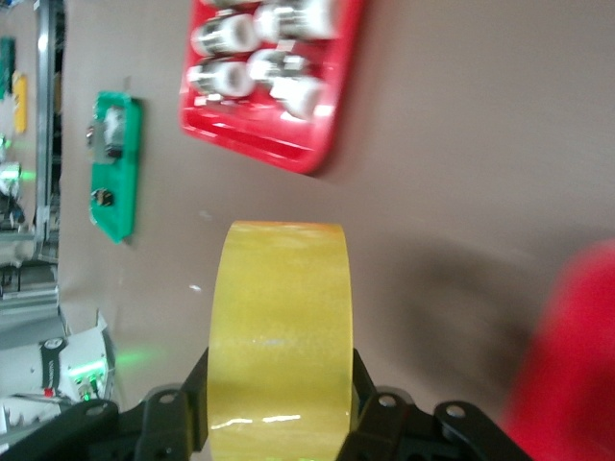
From this vantage point, how far off is the tape at (281, 336), in inches? 4.8in
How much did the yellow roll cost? Can't tell from the photo.
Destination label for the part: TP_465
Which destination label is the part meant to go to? The part is meant to go to TP_465.
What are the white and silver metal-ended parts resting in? A red tray.
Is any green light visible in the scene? Yes, there is a green glow on the left side.
Looking at this photo, would you say the point at (262, 234) is nearer to the camera than the point at (444, 435)? no
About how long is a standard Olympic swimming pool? An Olympic swimming pool is 50 metres long.
